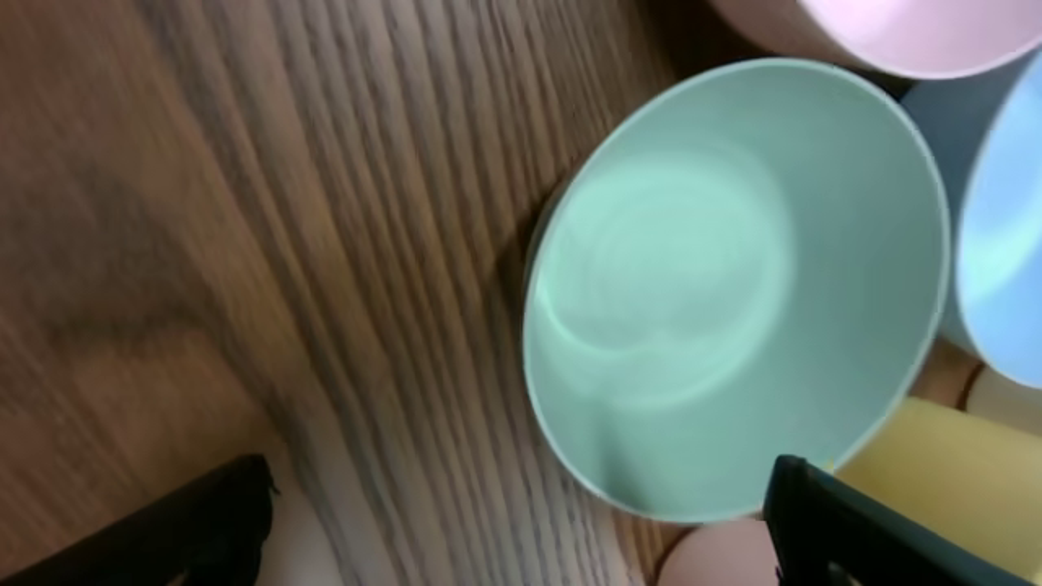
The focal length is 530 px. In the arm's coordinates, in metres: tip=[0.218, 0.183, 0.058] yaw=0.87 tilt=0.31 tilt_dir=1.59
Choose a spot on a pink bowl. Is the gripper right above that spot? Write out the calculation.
Pink bowl: pixel (923, 39)
Spot straight below the gripper: (464, 343)
Error right in the picture: about 0.125 m
Error up in the picture: about 0.089 m
Picture right, in the arm's axes = (cos(yaw), sin(yaw)) = (cos(0.87), sin(0.87)) = (0.645, 0.764)
Picture up, in the arm's axes = (-sin(yaw), cos(yaw)) = (-0.764, 0.645)
Move = error right * picture right + error up * picture up = 0.125 * (0.645, 0.764) + 0.089 * (-0.764, 0.645) = (0.013, 0.153) m
Goal = tip + move = (0.218, 0.183) + (0.013, 0.153) = (0.231, 0.336) m
Length of the move = sqrt(0.013^2 + 0.153^2) = 0.154 m
Lined up (within 0.02 m)? 0.154 >= 0.02, so no
